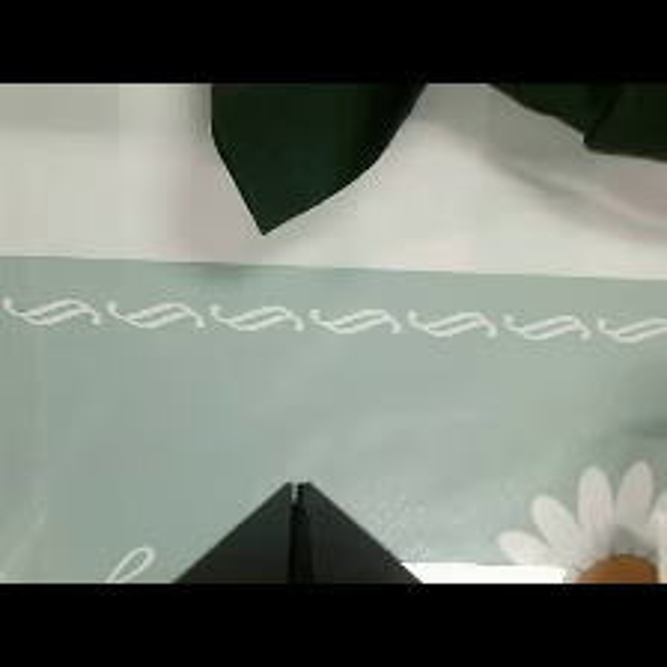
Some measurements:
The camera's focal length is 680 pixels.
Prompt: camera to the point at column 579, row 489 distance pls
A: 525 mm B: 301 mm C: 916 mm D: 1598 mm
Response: B

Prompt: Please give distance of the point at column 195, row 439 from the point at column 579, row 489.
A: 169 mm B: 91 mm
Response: A

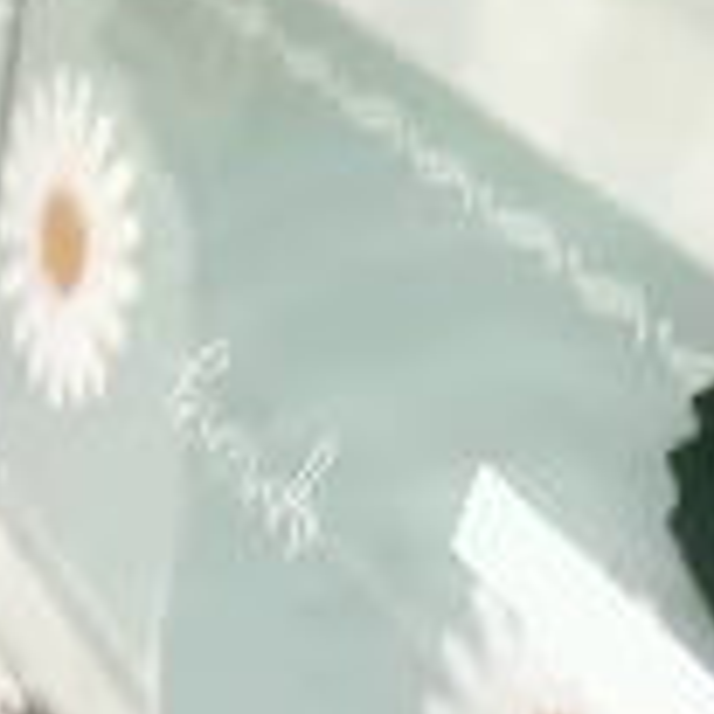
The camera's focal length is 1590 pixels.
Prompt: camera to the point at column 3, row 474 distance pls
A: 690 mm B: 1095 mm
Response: A

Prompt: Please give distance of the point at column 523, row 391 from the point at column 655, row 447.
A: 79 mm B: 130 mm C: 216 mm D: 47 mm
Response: D

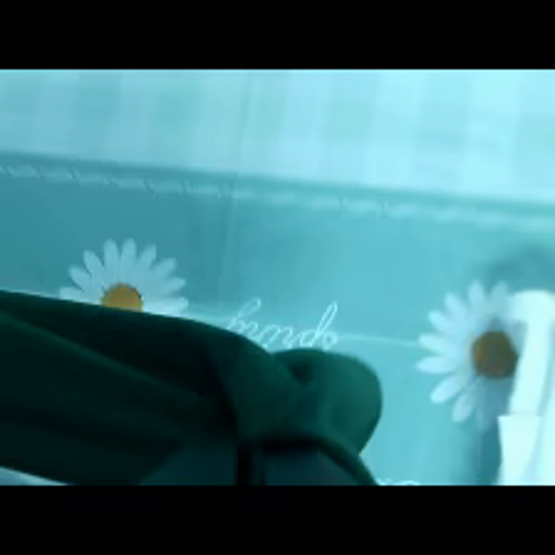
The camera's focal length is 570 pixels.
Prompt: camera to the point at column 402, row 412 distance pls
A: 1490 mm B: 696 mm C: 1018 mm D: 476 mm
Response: D

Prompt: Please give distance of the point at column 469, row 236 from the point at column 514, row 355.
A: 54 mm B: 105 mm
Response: B

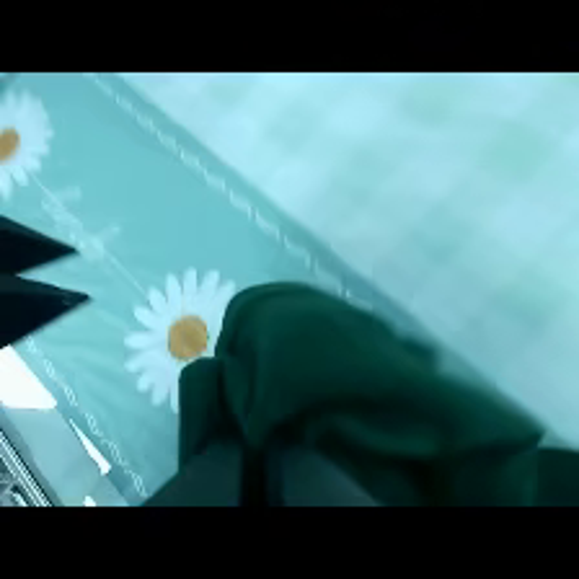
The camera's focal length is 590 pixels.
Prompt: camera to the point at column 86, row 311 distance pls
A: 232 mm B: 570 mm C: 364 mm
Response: B

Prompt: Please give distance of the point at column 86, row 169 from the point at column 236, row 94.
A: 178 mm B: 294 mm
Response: A

